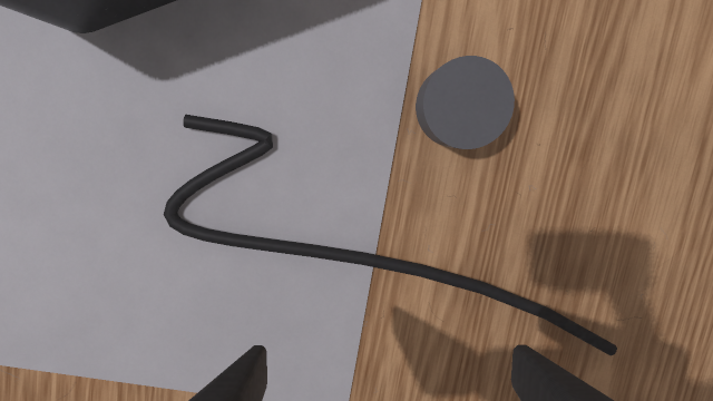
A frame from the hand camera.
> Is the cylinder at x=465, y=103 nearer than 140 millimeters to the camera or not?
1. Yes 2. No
2
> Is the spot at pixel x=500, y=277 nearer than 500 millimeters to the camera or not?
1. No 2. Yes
2
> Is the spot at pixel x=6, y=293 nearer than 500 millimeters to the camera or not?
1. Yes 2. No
1
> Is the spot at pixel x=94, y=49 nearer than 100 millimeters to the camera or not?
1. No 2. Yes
1
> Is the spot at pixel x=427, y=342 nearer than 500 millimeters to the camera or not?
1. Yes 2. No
1
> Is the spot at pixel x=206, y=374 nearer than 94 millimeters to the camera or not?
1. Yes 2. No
2
